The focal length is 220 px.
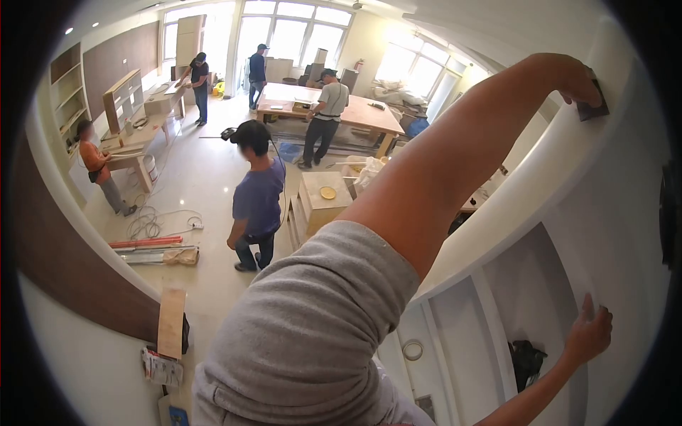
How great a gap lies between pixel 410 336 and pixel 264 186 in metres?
1.10

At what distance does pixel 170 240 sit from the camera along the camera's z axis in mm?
1865

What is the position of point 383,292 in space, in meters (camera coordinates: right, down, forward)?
(0.026, 0.054, 0.144)

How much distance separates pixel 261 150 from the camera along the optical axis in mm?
1101

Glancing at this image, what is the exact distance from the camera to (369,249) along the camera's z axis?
0.15 metres

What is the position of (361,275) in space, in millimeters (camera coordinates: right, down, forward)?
(11, 41, 143)

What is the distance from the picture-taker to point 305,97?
10.615 ft

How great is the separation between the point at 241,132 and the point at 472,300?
4.323 ft

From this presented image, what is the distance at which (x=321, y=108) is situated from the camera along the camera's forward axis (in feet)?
8.33

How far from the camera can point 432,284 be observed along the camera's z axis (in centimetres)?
52.8

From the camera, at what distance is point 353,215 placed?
181mm

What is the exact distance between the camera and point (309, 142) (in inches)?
120.12

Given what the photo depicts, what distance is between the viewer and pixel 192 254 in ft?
6.12

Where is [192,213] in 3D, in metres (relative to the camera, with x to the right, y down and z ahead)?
(-1.790, -0.014, 2.086)
